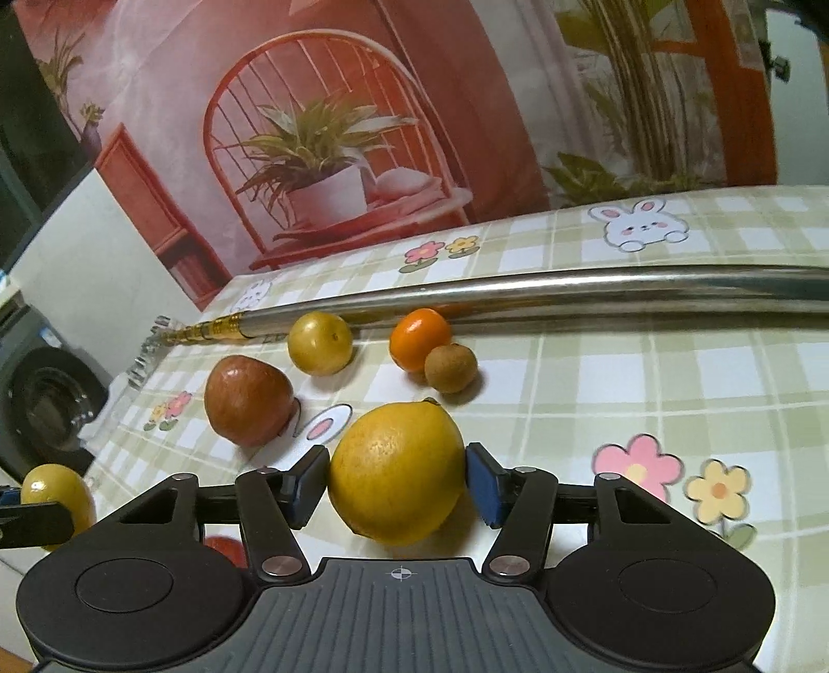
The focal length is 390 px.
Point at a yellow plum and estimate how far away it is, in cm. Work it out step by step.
Position in the image: (320, 343)
Edges: (287, 347), (353, 340)
Apparent size = √((353 - 287)² + (347 - 340)²) = 66 px
Actual size ≈ 4.7 cm
Depth = focal length · actual size / apparent size = 390 · 4.7 / 66 = 27.8 cm
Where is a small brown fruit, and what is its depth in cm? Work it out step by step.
Position in the image: (449, 368)
Edges: (424, 376), (478, 363)
Apparent size = √((478 - 424)² + (376 - 363)²) = 56 px
Actual size ≈ 3.0 cm
Depth = focal length · actual size / apparent size = 390 · 3.0 / 56 = 20.9 cm
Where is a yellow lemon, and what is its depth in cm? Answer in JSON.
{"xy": [397, 471], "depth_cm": 11.5}
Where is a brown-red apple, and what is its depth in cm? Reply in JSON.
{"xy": [247, 401], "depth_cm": 23.0}
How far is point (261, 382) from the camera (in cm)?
23.5
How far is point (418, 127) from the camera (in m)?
0.469
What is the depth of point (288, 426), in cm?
26.2
